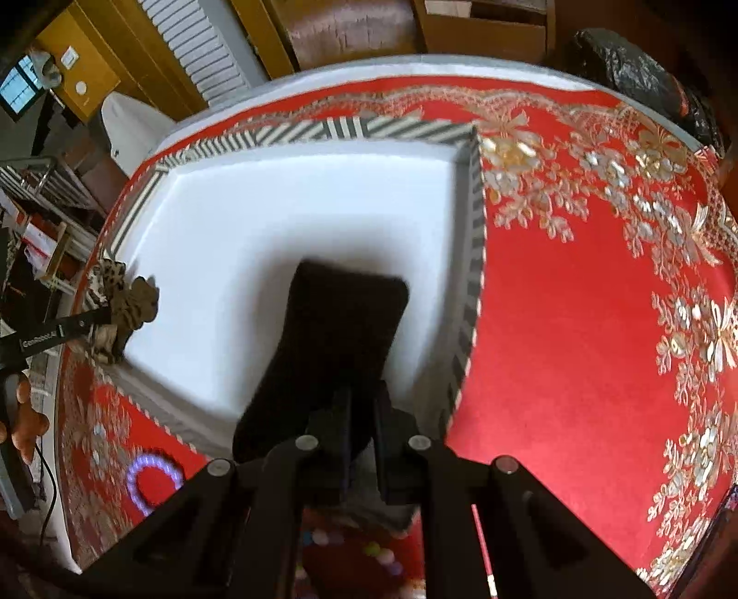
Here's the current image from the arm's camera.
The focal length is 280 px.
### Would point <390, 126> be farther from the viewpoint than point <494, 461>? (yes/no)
Yes

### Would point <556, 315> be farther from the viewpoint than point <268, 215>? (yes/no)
No

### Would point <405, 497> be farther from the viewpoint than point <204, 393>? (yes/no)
No

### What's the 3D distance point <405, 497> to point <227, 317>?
15.4cm

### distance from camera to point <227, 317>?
17.4cm

